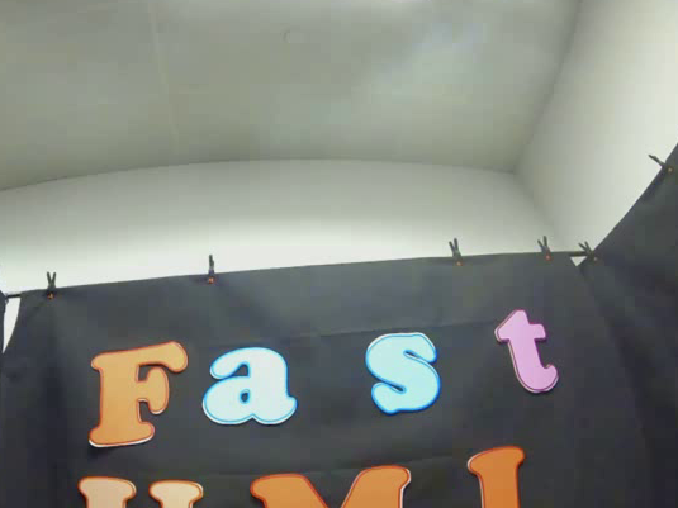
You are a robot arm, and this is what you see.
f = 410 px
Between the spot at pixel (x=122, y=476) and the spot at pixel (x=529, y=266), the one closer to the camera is the spot at pixel (x=122, y=476).
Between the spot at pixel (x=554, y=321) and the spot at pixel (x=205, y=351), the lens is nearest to the spot at pixel (x=205, y=351).
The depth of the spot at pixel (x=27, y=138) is 1.9 m.
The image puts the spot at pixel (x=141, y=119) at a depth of 2.2 m.
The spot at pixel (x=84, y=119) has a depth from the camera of 2.0 m.
